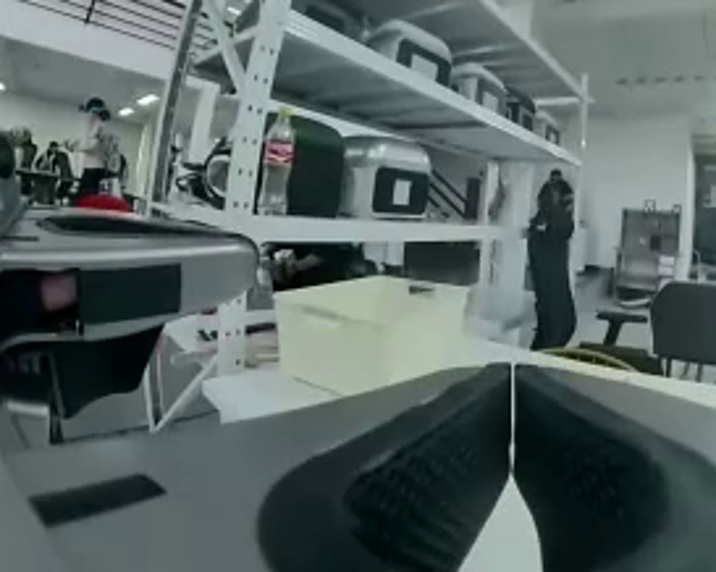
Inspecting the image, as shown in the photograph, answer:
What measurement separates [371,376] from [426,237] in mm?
596

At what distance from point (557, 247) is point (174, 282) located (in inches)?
66.33

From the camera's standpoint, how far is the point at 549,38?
2923mm

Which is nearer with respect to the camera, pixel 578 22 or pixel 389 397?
pixel 389 397

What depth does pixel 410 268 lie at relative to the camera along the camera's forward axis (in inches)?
189.15

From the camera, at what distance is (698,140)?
141.57 inches

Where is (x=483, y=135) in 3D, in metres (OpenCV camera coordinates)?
(0.504, -0.628, 1.532)

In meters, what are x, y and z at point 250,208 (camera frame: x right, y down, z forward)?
(-0.207, -0.139, 0.788)

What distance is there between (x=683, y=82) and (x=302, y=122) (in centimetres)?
449.3

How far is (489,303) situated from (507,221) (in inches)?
28.33

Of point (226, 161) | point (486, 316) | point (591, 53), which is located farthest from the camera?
point (591, 53)

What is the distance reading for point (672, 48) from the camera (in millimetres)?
2392

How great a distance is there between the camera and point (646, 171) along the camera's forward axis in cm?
412.6

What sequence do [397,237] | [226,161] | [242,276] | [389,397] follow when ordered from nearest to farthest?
1. [389,397]
2. [242,276]
3. [226,161]
4. [397,237]

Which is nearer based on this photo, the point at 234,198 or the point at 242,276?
the point at 242,276

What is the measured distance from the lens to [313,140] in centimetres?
97.2

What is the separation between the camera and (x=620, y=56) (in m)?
2.888

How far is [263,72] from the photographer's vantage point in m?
0.725

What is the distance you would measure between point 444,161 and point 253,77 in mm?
4894

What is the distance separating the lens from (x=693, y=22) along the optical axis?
1.873 meters

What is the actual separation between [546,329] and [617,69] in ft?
11.911

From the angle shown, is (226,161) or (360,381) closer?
(360,381)

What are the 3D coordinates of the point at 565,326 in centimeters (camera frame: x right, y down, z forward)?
(85.6, 21.2, 157.2)
